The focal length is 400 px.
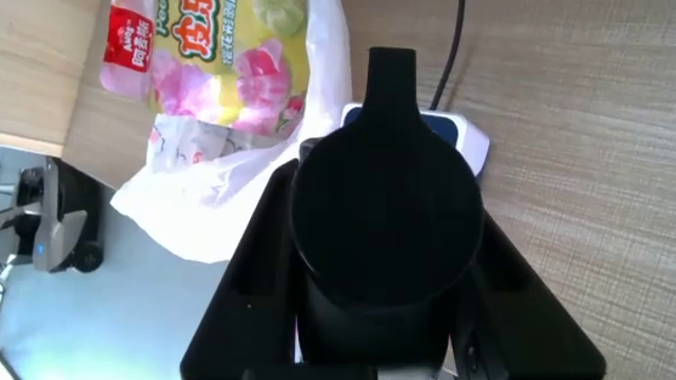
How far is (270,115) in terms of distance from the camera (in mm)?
355

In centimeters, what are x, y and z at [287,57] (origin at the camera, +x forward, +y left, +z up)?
(34.7, 4.5, 11.6)

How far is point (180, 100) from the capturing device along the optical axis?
12.00 inches

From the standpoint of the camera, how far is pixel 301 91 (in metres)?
0.363

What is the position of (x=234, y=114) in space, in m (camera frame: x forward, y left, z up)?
(0.335, 0.088, 0.065)

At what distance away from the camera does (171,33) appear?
0.292 m

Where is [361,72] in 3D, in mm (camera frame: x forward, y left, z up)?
(349, -20, 104)

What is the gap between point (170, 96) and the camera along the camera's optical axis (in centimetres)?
29.9

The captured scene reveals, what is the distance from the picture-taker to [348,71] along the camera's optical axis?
12.97 inches

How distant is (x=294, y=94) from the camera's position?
359 millimetres

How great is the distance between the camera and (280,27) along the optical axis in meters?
0.342

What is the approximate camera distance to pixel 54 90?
63.9 cm
